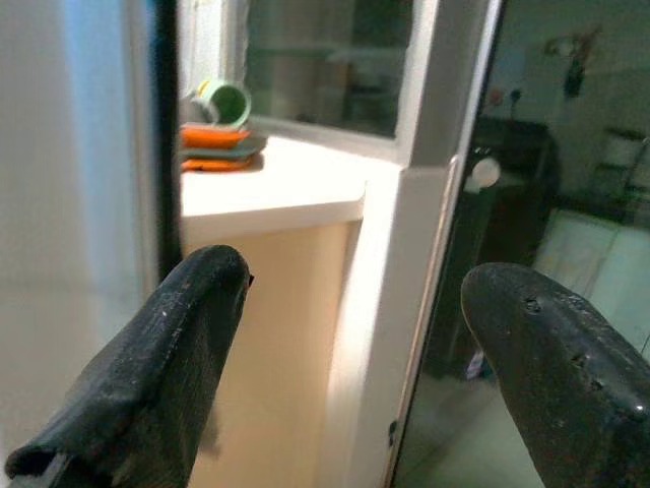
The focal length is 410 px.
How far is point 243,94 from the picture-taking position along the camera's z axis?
83.1 cm

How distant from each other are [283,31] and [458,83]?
1.432 ft

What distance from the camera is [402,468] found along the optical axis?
3.068 ft

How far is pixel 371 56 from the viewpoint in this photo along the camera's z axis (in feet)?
2.517

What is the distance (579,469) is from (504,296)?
0.032m

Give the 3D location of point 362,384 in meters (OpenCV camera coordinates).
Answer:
(0.069, 0.259, 0.728)

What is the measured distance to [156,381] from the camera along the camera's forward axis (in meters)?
0.058

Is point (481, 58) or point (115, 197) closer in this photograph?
point (115, 197)

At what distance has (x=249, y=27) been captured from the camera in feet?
3.098

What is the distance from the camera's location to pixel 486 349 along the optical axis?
9.2 cm

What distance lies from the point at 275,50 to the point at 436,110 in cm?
44.6

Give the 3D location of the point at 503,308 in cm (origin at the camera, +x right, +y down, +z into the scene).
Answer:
(3.7, 1.4, 8.4)

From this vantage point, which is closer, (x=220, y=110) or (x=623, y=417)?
(x=623, y=417)

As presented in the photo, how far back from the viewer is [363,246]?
684 millimetres

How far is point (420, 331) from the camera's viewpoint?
0.798 m

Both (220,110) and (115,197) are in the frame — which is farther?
(220,110)

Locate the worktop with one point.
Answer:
(274,188)

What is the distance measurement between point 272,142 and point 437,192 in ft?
1.224
